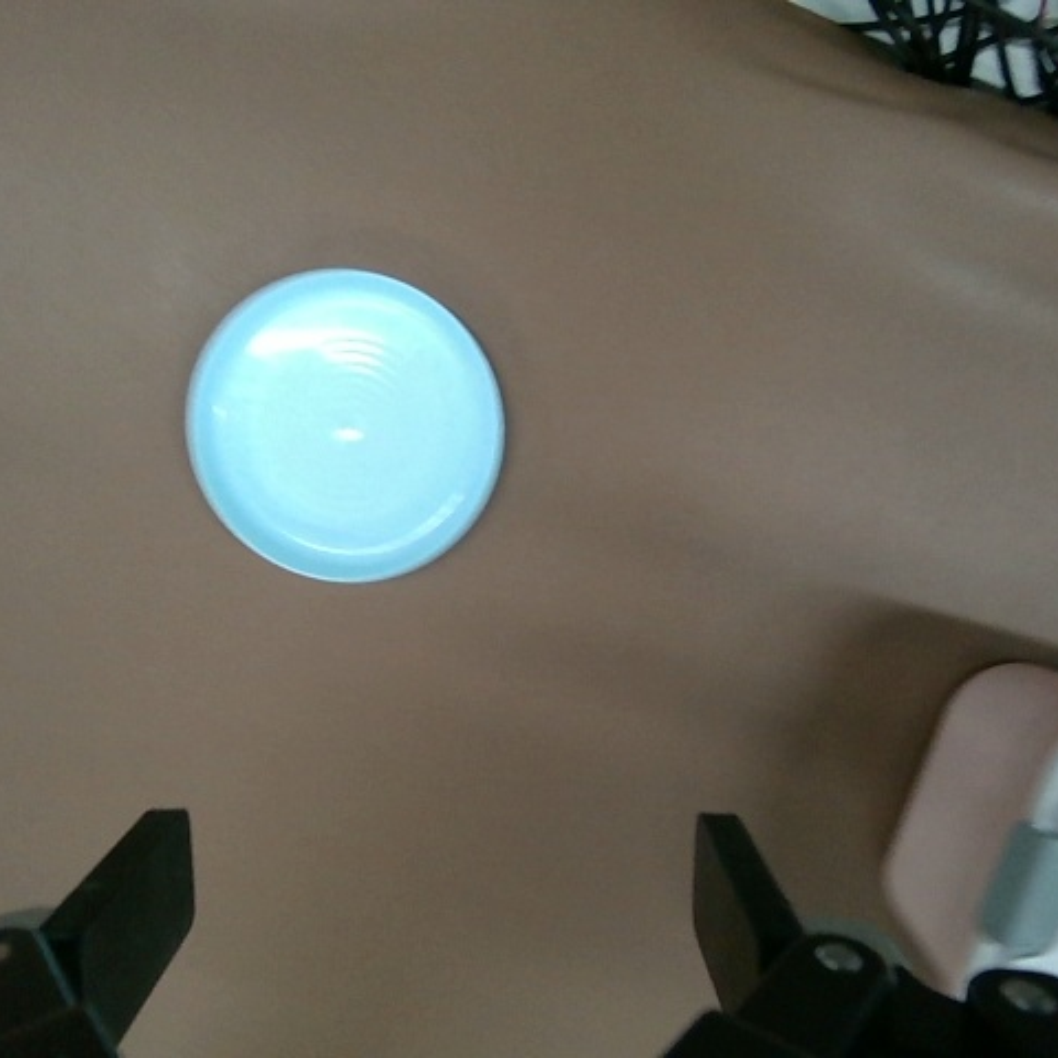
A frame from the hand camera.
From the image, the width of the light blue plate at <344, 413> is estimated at 18.7 cm.
